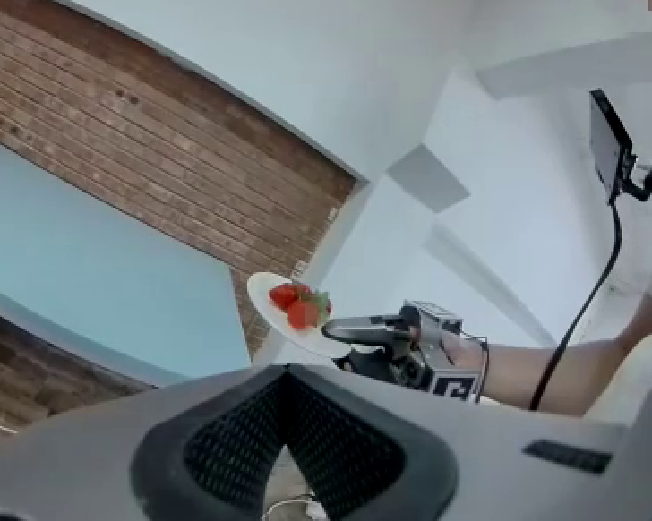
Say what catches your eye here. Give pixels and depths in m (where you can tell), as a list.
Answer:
- plate (262, 294): 0.305 m
- worktop (15, 258)

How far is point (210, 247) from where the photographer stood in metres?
1.128

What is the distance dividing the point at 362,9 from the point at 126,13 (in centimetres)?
100.8

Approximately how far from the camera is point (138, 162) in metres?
0.892

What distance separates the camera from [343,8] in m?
0.913

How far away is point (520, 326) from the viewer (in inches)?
89.55

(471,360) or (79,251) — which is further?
(79,251)

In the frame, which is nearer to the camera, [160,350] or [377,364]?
[377,364]

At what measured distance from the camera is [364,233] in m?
1.198

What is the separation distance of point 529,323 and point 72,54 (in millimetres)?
3722

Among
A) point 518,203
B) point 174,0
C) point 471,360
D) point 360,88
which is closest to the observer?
point 471,360

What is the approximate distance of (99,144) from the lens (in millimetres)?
796

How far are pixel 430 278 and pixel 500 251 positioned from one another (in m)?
0.662

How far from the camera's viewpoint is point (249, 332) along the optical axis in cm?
133.7

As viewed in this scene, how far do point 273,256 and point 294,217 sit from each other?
0.215 meters

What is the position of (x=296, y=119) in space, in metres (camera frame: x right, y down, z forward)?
(-0.107, -0.566, 0.989)

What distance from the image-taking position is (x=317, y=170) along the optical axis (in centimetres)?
123.4

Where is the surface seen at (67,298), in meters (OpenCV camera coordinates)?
(-0.461, 0.080, 0.358)
